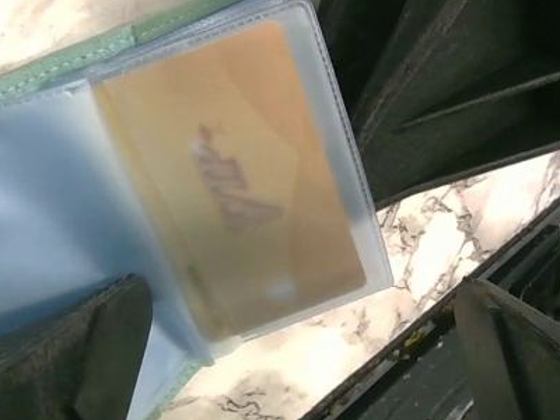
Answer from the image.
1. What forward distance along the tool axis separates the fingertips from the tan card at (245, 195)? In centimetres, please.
1.8 centimetres
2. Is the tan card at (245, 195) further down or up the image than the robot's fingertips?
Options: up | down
up
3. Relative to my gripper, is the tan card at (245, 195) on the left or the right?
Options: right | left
left
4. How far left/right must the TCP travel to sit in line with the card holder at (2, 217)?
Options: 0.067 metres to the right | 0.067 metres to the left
0.067 metres to the left
